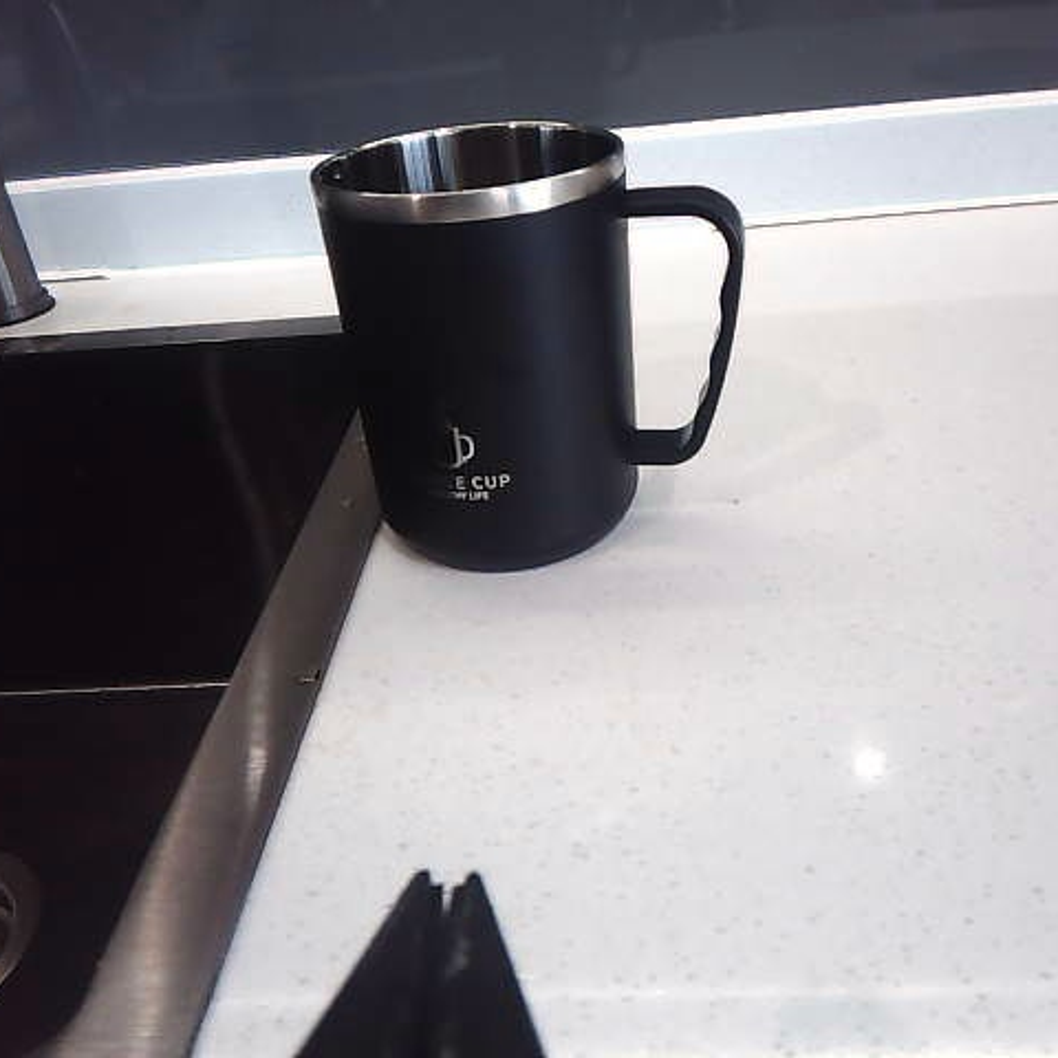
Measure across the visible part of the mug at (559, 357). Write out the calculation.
True size ~ 12.9 cm
Opposite edges: (509, 121), (598, 539)
Size in the image = sqrt((598 - 509)**2 + (539 - 121)**2) = 427 px
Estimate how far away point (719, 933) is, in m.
0.190
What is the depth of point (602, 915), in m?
0.195
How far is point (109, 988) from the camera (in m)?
0.187
